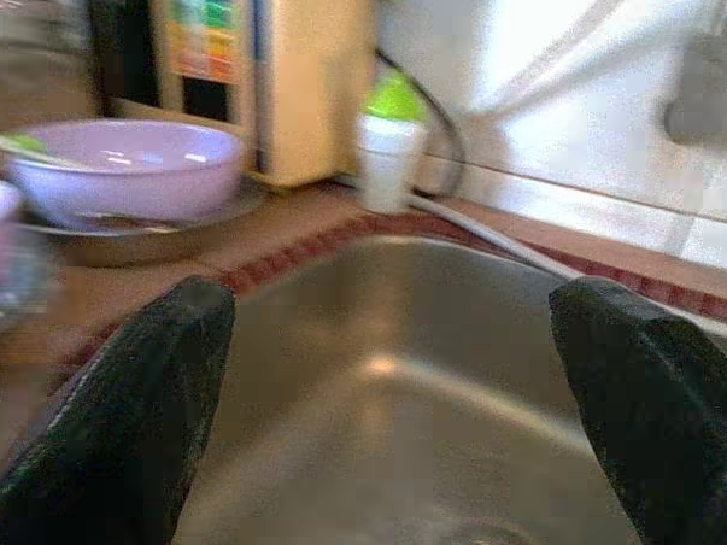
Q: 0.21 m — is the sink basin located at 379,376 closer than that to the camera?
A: Nope.
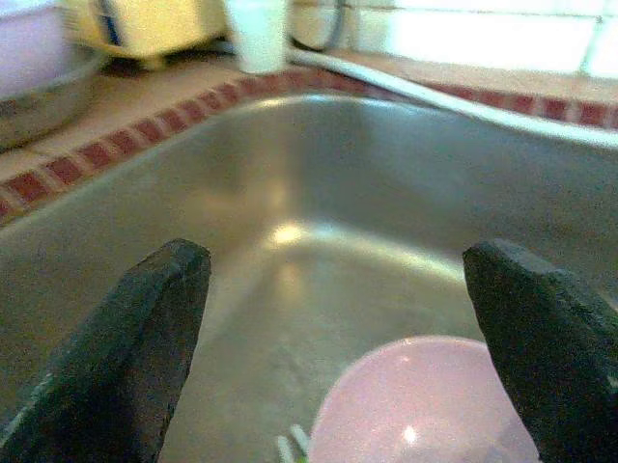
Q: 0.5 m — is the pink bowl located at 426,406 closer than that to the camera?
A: Yep.
